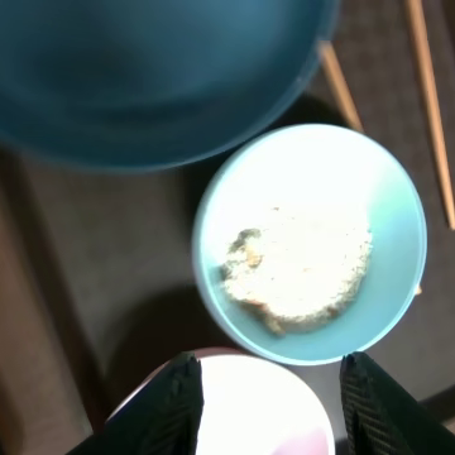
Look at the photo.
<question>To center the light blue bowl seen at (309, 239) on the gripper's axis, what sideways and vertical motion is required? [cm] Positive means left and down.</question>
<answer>[-2.4, 3.7]</answer>
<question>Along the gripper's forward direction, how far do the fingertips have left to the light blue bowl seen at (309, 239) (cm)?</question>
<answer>13.9</answer>
